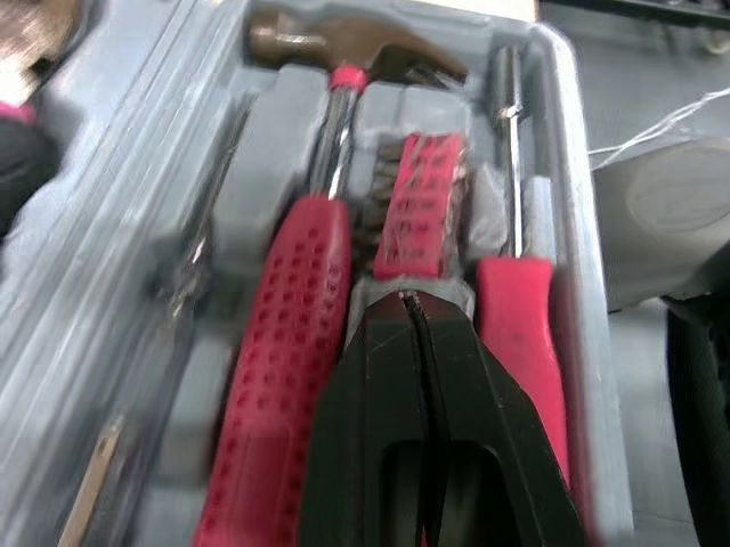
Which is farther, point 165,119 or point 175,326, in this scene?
point 165,119

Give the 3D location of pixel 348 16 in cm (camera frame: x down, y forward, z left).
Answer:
(-9.2, 15.9, 0.9)

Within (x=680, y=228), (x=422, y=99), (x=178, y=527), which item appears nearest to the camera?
(x=178, y=527)

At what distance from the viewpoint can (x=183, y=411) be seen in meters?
0.101

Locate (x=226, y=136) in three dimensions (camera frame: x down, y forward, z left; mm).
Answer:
(-41, 134, 44)

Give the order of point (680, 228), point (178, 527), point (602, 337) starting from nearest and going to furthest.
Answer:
point (178, 527) < point (602, 337) < point (680, 228)

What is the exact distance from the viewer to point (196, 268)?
11.5 cm

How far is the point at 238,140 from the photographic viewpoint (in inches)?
5.27

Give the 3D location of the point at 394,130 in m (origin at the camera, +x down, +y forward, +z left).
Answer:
(-0.044, 0.139, -0.007)

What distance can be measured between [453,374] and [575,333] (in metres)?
0.063

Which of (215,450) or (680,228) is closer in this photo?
(215,450)

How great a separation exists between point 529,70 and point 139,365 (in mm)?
160

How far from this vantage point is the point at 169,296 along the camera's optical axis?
0.111 metres

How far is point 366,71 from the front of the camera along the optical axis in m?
0.150

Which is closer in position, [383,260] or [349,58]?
[383,260]

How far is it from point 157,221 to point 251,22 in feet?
0.281

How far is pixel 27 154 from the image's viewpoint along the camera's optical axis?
119 mm

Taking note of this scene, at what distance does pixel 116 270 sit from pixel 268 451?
0.198 feet

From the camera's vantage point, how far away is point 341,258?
11.4 centimetres

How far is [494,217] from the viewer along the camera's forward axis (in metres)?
0.127

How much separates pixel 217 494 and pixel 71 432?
3.6cm

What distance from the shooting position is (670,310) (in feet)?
0.937

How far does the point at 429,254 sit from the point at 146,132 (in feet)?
0.292
